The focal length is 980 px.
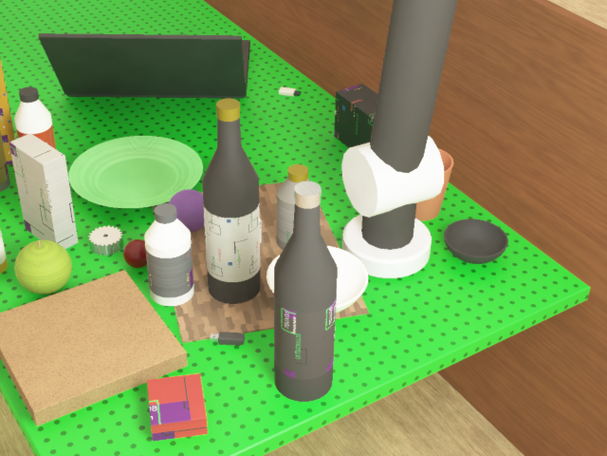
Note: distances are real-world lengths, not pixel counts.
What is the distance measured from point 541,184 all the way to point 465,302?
0.373 m

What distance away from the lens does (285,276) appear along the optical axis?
114.1cm

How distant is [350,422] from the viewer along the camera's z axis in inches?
80.56

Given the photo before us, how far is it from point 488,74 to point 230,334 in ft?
2.303

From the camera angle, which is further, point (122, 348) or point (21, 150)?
point (21, 150)

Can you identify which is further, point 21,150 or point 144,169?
point 144,169

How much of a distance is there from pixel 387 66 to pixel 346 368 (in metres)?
0.398

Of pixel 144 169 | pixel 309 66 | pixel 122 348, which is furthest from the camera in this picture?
pixel 309 66

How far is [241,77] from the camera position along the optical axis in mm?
1804

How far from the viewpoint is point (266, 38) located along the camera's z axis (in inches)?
92.97

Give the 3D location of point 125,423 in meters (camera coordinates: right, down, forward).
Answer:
(-0.220, 0.241, 1.212)

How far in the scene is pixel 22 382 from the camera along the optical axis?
1.230 m

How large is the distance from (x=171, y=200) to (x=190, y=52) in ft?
1.126

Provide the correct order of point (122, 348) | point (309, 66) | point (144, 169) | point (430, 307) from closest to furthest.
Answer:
point (122, 348) < point (430, 307) < point (144, 169) < point (309, 66)

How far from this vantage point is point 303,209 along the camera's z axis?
1.099 m

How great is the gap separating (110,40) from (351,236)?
563mm

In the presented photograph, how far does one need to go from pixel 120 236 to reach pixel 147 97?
1.535 feet

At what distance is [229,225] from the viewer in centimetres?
131.0

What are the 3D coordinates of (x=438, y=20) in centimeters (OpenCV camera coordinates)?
(16.5, -25.2, 119.3)

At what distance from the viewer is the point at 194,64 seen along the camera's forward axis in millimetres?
1757

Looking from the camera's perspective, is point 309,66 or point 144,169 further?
point 309,66

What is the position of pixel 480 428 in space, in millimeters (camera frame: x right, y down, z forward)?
(368, 417, 2037)

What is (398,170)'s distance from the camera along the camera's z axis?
4.445 feet
